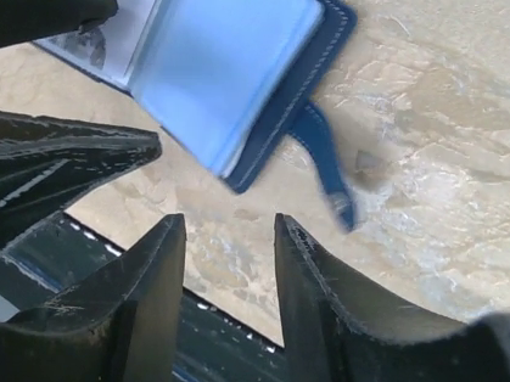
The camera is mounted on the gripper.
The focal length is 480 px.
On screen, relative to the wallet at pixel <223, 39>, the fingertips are lower.
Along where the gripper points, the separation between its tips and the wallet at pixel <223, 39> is 9.9 cm.
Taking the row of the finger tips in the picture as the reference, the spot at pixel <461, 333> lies below it.
